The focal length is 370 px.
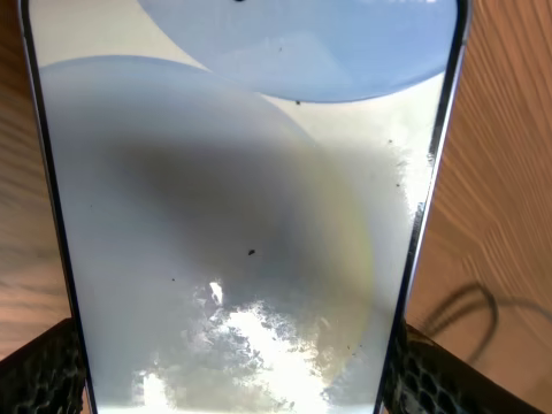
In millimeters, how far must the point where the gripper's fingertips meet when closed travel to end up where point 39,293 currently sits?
86

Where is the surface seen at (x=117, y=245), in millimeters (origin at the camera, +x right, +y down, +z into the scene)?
(-32, 8, 73)

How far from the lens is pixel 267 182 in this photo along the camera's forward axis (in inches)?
2.76

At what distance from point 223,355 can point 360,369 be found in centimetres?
3.1

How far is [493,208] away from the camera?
29.8 cm

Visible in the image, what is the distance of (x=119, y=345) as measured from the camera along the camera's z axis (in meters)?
0.081

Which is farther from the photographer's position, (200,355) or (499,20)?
(499,20)

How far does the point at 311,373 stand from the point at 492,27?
19.6 centimetres

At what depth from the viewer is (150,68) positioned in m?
0.062

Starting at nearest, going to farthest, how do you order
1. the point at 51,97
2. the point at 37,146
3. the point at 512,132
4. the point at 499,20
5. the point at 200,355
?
the point at 51,97 → the point at 200,355 → the point at 37,146 → the point at 499,20 → the point at 512,132

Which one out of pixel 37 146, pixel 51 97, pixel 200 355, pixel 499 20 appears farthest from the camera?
pixel 499 20

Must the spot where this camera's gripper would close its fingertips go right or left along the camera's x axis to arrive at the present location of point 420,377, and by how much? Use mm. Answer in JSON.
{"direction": "right", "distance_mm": 39}

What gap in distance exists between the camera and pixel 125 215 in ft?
0.232

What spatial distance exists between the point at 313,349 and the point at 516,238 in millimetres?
339

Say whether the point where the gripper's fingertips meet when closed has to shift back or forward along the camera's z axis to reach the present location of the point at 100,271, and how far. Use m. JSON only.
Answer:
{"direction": "back", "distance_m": 0.020}

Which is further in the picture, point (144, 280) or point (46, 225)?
point (46, 225)

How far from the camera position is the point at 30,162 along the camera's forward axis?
109mm

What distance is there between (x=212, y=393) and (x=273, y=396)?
0.57 inches

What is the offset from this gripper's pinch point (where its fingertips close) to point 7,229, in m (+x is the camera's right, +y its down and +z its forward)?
(-0.078, -0.027, 0.020)

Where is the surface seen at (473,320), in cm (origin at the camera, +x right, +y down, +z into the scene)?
(20.2, 11.7, 40.2)

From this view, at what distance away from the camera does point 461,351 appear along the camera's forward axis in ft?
1.420

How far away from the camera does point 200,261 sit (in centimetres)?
7.5

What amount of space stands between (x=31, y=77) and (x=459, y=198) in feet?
0.853

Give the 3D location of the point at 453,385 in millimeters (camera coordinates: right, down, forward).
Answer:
(31, 31, 68)

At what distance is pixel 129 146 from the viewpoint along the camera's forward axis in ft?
0.217
